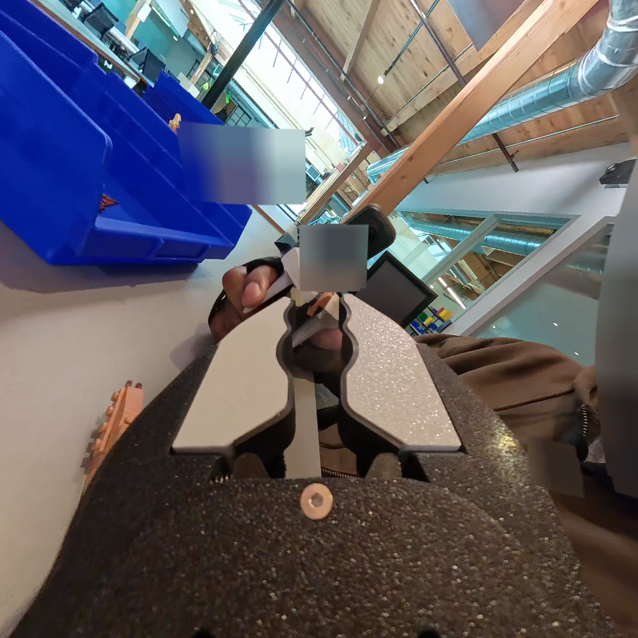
Using depth, how far is pixel (x=436, y=393) from pixel (x=359, y=50) in metres? Use a full sentence. The straight-line distance between pixel (x=436, y=393) and pixel (x=359, y=50) is 6.18 meters.
Give me the depth of pixel (x=417, y=297). In metres, please. Use a full sentence. Measured from the camera, pixel (x=417, y=297) is 0.96 meters away.
in the picture how much farther away pixel (x=409, y=81) is than pixel (x=534, y=214)
In metres, please. Use a full sentence. Compared with pixel (x=534, y=214), pixel (x=409, y=81) is farther from the lens by 1.69 meters.
Checking: how far is pixel (x=457, y=201) from my camera right now in metres? Use a full sentence. The range from the camera to pixel (x=457, y=201) is 3.79 meters.
How far away does pixel (x=23, y=211) sit from the point where this was shot in metres? Use a full sentence. From the viewpoint of this photo, pixel (x=23, y=211) is 0.18 meters away.
Tell me the distance between the camera and pixel (x=359, y=50). In metres, please. Use a full sentence. From the lens, pixel (x=359, y=50) is about 4.37 meters away.
Now find how far pixel (x=409, y=81) is from pixel (x=23, y=211). In metres, please. Use a full sentence. Pixel (x=409, y=81) lies at a distance from pixel (x=23, y=211) of about 5.54 meters.
